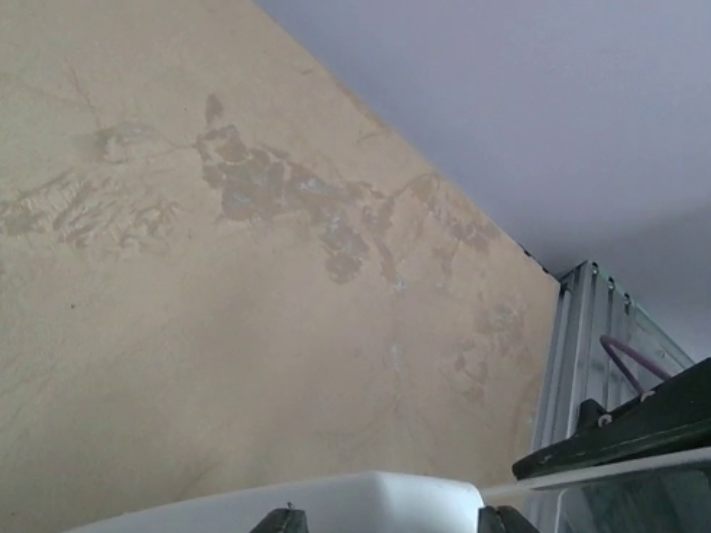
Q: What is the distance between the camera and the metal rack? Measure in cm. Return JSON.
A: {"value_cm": 63.0}
